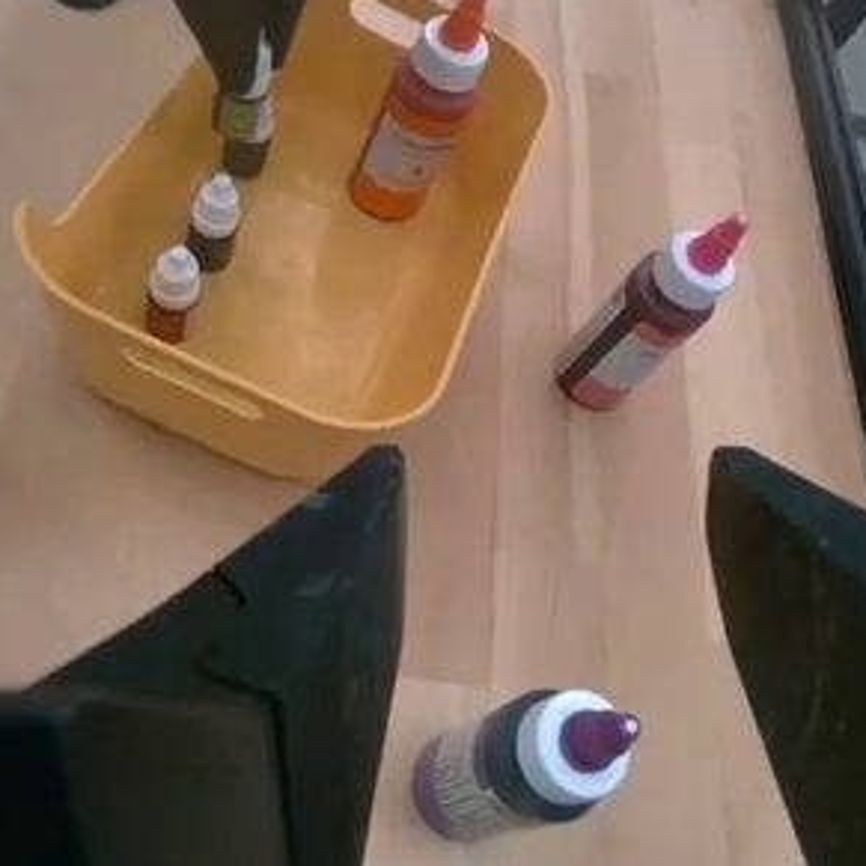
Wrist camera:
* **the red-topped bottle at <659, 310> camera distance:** 36.9 cm.
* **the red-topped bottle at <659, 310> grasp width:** 3.1 cm.
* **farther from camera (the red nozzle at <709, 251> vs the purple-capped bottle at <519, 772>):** The red nozzle.
